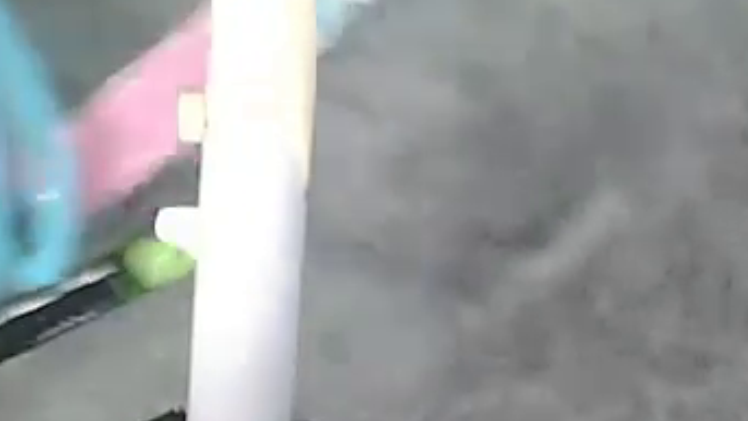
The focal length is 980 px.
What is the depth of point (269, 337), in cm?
12.4
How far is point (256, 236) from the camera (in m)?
0.122
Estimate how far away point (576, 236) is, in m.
0.205
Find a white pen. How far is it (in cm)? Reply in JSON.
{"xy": [262, 164], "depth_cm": 12.1}
